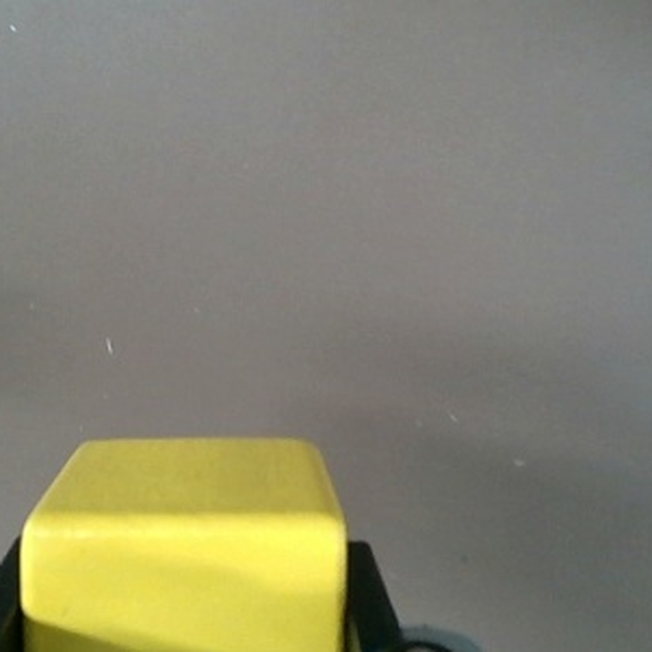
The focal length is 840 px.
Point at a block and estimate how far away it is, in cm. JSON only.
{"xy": [185, 559], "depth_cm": 13.0}
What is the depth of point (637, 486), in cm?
37.4
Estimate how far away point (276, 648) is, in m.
0.131
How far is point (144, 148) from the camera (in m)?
0.361
